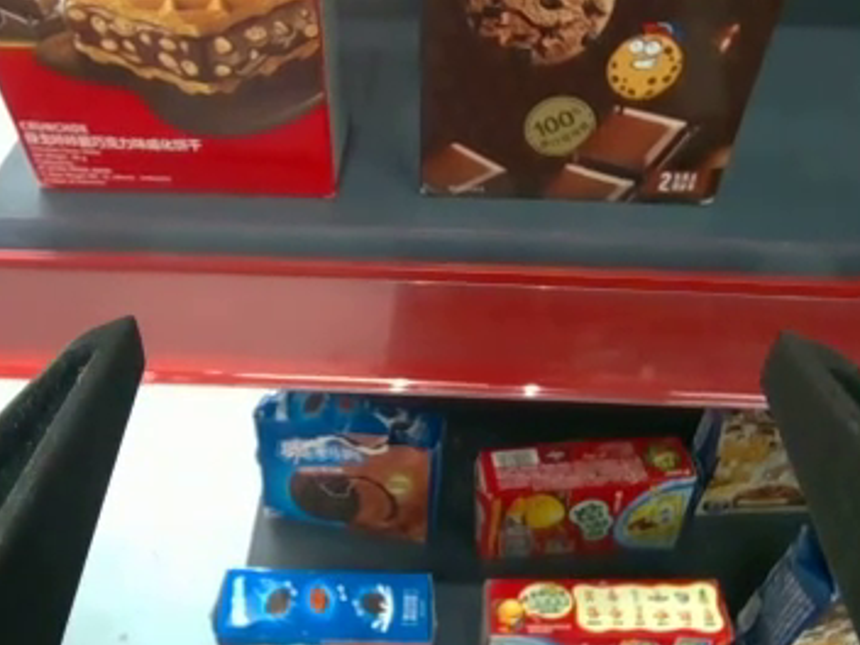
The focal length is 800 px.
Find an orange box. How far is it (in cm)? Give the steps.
Location: (580, 634)
Edge pixels: (484, 636), (731, 636)
Size in the image = 731 − 484 = 247 px
Actual size ≈ 15.3 cm
Depth = focal length × actual size / size in the image = 800 × 15.3 / 247 = 49.6 cm
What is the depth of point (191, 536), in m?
1.23
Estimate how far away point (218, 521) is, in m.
1.25
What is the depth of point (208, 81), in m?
0.23
